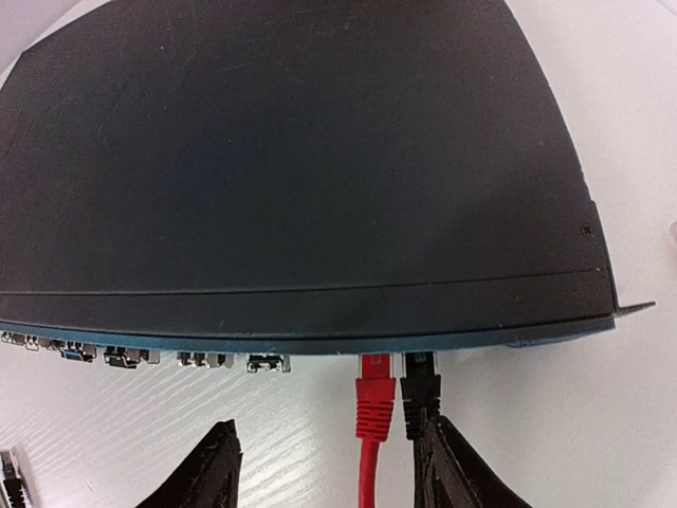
So how far away from us is the black plug seen at (419, 383) in this picture? (Unit: cm) Number only. 11.1
I'd like to know which is nearer the camera: point (244, 479) or the red plug seen at (374, 397). red plug seen at (374, 397)
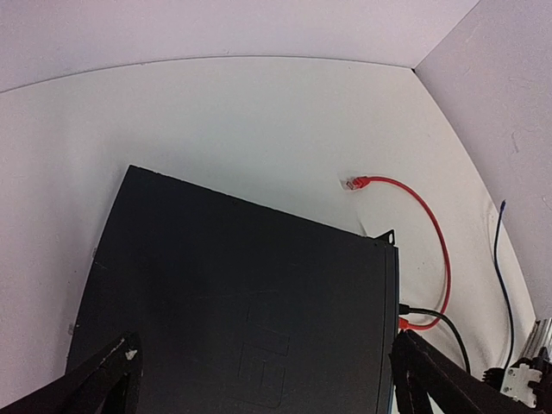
So how far away from us is the switch seen at (242, 294) in this picture? (Unit: cm) Number only. 22.8
I'd like to know which is nearer the camera: the red plug seen at (355, 183) or point (335, 103). red plug seen at (355, 183)
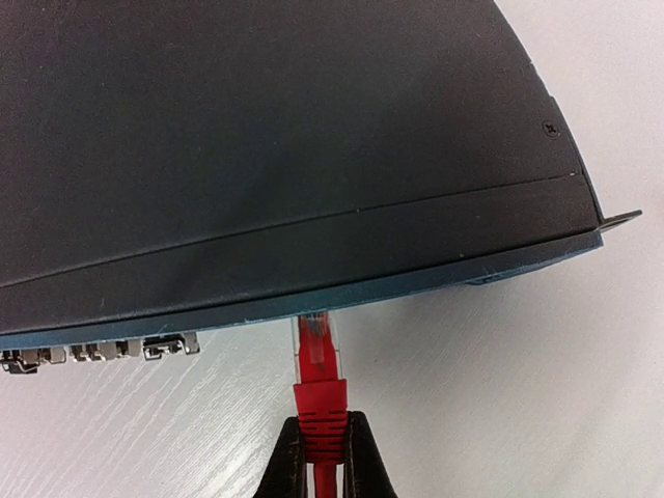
So how far away from us is point (115, 118) in this picture? (Unit: cm) Number only. 9.4
I'd like to know which is nearer the camera: point (326, 217) or point (603, 161). point (326, 217)
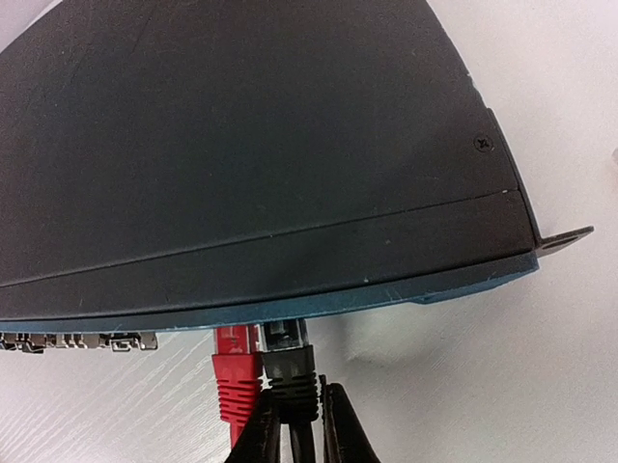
So how far away from us is the red plug seen at (234, 370) in this picture? (Unit: cm) Number only. 8.5
I'd like to know which is nearer the camera: the switch seen at (242, 145) or point (361, 313). switch seen at (242, 145)
